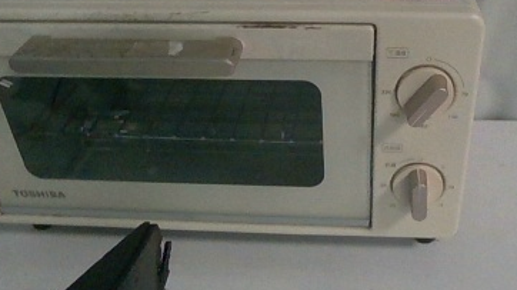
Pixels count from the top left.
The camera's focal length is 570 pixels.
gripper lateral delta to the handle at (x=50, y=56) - left 16.7 centimetres
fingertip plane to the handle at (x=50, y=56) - 22.3 centimetres
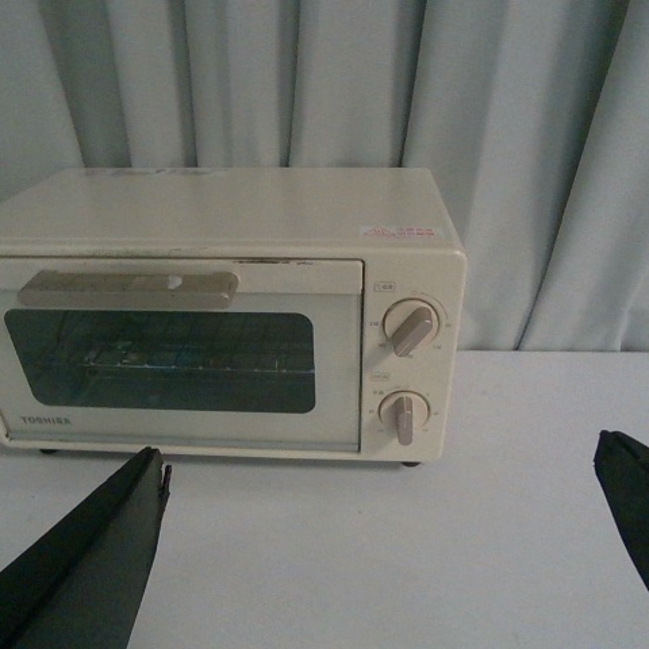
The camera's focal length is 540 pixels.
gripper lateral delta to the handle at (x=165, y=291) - left 9.9 centimetres
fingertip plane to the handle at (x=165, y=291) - 21.9 centimetres
